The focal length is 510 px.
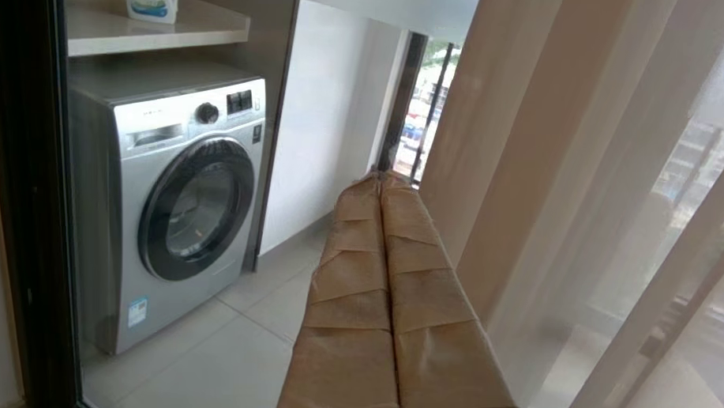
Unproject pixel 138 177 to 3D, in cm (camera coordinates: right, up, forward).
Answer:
(-56.5, 6.6, 125.9)

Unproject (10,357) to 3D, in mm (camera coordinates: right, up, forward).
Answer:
(-837, -364, 1156)

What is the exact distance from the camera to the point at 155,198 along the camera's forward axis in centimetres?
132.4

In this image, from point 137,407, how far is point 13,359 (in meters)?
0.36

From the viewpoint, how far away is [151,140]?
126.2cm

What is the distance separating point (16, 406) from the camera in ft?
3.99

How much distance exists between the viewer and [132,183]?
125.0cm

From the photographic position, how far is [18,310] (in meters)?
1.10

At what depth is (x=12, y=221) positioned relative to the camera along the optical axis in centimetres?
100.6

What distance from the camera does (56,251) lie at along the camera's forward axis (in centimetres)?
104.1

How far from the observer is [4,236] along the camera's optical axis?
40.35 inches

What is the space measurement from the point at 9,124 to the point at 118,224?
392mm
